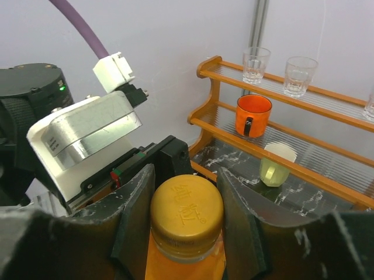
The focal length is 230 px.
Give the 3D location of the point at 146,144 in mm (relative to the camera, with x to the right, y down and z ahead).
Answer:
(-146, 7, 781)

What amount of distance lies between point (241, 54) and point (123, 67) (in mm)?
755

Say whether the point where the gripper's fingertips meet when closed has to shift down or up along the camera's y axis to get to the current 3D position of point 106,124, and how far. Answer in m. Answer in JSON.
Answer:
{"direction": "up", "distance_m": 0.028}

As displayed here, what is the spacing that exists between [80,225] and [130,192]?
50 mm

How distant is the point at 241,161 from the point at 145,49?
452 mm

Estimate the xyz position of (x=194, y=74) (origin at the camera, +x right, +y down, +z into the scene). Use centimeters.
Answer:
(1.6, -22.0, 73.8)

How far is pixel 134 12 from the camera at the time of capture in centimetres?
53.8

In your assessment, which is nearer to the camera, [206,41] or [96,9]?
[96,9]

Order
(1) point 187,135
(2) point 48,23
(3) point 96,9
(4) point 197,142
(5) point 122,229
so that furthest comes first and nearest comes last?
(1) point 187,135, (4) point 197,142, (3) point 96,9, (2) point 48,23, (5) point 122,229

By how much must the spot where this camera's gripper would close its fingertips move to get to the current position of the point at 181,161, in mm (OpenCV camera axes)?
(-5, -4, 31)

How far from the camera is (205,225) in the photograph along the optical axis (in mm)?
109

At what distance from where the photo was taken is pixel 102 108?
0.11 meters

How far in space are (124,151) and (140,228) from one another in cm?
7.4

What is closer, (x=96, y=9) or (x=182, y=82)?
(x=96, y=9)

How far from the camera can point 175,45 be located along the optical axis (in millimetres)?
642

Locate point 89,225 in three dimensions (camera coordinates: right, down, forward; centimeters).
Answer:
(-2.4, 2.0, 5.5)

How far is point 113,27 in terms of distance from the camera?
1.743 feet

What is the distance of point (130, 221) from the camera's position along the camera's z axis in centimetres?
8.7

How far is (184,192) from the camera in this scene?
121 mm

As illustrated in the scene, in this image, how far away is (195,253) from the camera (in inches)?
4.44

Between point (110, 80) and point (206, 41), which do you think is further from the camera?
point (206, 41)

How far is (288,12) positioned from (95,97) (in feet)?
2.43

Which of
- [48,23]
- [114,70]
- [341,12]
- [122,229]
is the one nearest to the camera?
[122,229]

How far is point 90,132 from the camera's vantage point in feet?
0.34

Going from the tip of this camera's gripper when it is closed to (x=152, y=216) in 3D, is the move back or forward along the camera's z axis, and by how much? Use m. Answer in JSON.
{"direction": "back", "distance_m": 0.034}

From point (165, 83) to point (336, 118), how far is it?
0.46m

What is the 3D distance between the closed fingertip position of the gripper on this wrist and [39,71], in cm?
14.3
